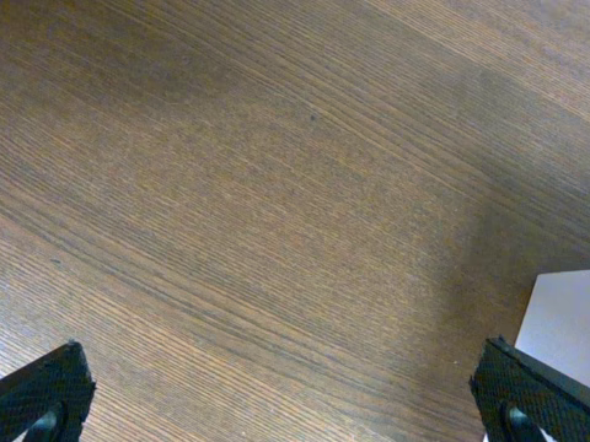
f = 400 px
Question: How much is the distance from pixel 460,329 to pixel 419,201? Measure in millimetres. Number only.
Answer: 91

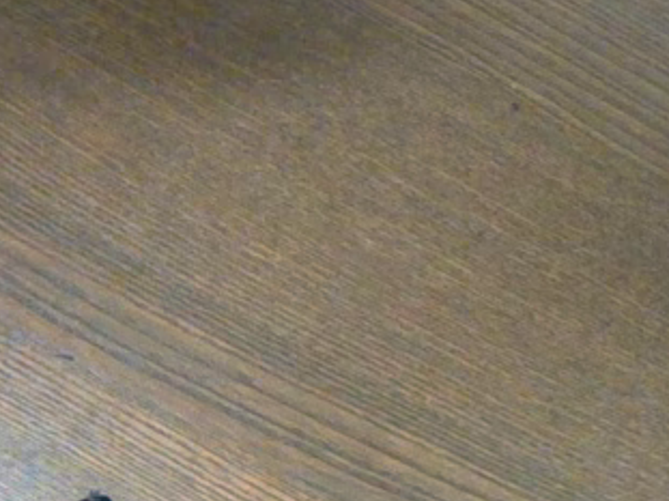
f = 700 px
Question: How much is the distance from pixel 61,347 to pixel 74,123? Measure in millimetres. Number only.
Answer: 86

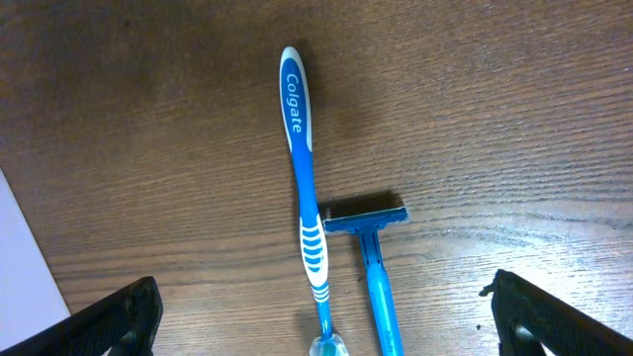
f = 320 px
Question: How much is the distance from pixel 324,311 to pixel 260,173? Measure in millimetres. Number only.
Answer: 84

